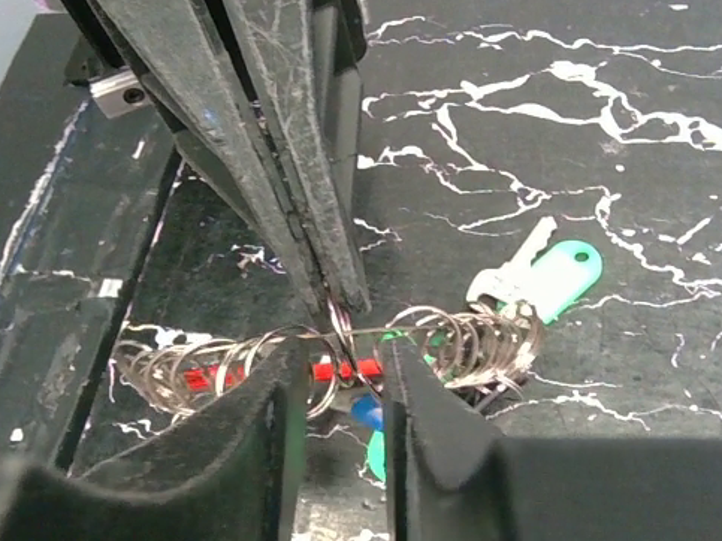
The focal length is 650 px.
Prompt: Which sits closer to the camera, the point at (438,434) or the point at (12,334), in this frame? Answer in a sentence.
Response: The point at (438,434) sits closer.

Prompt: Between the point at (307,209) and the point at (115,299), which is at greater depth? Answer in a sentence.
Response: The point at (115,299) is the farther one.

Prompt: Report the depth value at the point at (455,189). [mm] Tell me briefly.
Response: About 290mm from the camera.

Prompt: Give me the depth of the point at (534,178). [mm] Answer in a sentence.
Response: That's 285mm.

